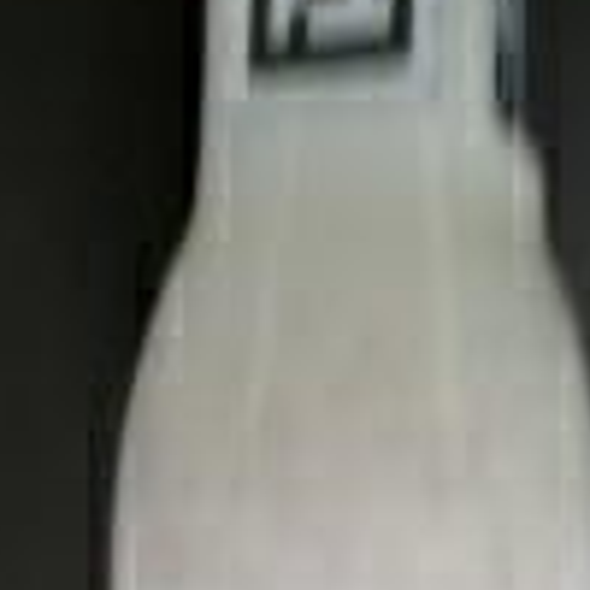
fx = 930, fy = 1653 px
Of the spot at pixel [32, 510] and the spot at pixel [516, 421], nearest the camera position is the spot at pixel [516, 421].
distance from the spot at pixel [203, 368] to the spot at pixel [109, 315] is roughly 5.4 cm
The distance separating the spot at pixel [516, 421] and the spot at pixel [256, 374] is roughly 2.6 cm.
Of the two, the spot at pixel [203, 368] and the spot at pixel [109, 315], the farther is the spot at pixel [109, 315].
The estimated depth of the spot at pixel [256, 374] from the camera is 9.1 cm.
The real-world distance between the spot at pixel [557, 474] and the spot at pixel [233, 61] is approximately 4.4 cm.
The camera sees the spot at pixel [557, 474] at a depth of 9.2 cm.
